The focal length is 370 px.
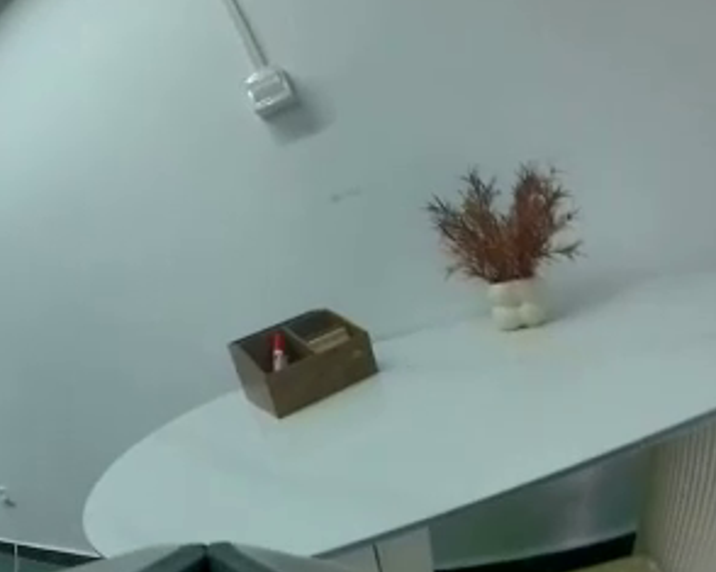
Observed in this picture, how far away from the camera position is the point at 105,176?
812mm

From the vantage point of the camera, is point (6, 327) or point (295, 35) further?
point (6, 327)

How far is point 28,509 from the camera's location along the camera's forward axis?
37.64 inches

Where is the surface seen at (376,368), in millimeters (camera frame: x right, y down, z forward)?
(34, 137, 631)

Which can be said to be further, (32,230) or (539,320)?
(32,230)

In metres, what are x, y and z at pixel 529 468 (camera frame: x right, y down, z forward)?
(0.154, 0.143, 0.299)

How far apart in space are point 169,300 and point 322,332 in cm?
43.3

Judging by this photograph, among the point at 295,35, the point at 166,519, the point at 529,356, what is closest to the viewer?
the point at 166,519

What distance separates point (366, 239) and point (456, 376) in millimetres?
372

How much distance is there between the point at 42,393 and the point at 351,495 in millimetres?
1208

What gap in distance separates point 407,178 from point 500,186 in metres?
0.187

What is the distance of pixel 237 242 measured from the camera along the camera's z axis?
82.2 cm

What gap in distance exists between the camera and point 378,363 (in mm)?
686

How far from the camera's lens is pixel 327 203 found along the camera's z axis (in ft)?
2.656

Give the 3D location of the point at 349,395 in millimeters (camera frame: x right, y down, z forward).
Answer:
(-8, 166, 564)

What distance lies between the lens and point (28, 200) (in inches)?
32.49

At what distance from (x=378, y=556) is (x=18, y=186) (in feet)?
4.352

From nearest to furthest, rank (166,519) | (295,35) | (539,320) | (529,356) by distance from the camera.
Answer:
(166,519) < (529,356) < (539,320) < (295,35)

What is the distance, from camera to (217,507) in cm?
31.6

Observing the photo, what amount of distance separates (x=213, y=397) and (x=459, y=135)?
82.6cm

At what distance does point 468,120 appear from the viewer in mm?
782

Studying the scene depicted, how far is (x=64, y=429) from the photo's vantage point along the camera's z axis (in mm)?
900

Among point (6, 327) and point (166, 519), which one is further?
point (6, 327)
